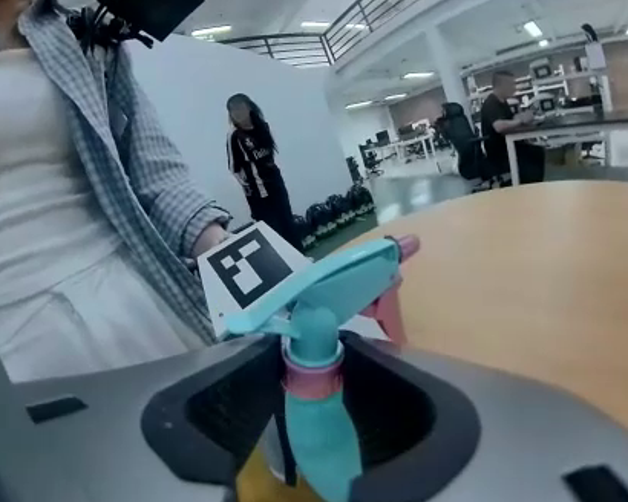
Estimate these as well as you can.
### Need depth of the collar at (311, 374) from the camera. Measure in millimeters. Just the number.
101

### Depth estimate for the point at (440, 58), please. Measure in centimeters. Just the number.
249.4

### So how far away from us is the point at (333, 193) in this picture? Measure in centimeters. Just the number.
298.0

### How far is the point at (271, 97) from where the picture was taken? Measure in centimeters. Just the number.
220.4

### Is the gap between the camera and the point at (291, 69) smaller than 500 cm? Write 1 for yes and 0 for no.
1

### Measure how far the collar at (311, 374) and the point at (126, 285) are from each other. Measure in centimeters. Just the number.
20.9

